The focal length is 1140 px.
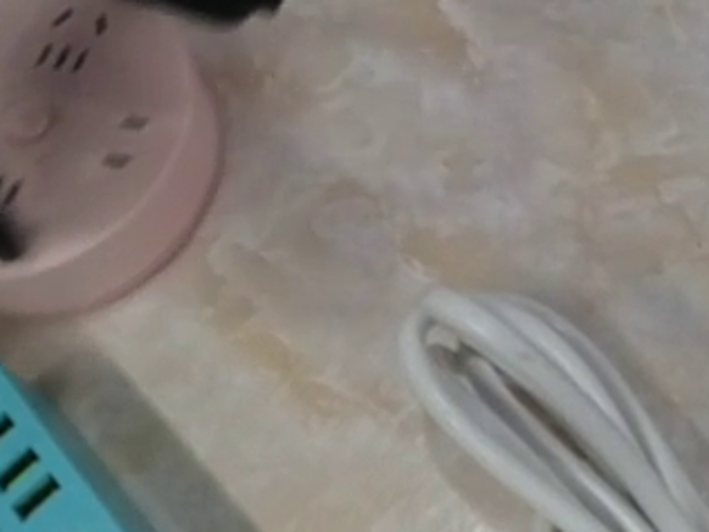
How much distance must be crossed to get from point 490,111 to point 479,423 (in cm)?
11.2

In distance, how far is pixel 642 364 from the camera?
0.293m

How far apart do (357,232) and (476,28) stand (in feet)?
0.256

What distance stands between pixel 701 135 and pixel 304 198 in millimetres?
117

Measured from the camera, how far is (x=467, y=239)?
319 millimetres

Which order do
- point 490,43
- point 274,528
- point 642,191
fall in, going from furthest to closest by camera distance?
point 490,43, point 642,191, point 274,528

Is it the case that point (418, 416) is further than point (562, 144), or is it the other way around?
point (562, 144)

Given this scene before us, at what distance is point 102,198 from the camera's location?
313 millimetres

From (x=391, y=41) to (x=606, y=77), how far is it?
0.069m

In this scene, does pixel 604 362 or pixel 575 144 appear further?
pixel 575 144

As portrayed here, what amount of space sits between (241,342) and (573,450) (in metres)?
0.098

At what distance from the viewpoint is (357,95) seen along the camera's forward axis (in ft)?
1.139

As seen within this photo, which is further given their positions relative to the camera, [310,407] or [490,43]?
[490,43]

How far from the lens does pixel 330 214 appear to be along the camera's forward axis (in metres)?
0.331

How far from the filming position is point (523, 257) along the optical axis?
1.029 ft

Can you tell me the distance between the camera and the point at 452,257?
12.51 inches

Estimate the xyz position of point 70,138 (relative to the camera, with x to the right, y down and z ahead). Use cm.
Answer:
(-8.1, -3.6, 32.3)

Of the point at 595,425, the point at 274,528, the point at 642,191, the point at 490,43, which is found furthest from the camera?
the point at 490,43

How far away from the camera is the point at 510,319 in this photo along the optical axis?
27.9 centimetres

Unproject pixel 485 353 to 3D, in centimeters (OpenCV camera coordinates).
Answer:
(3.2, 2.1, 27.7)

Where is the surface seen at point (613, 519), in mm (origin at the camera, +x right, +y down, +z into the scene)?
(59, 59, 257)

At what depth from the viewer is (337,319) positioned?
1.035 feet
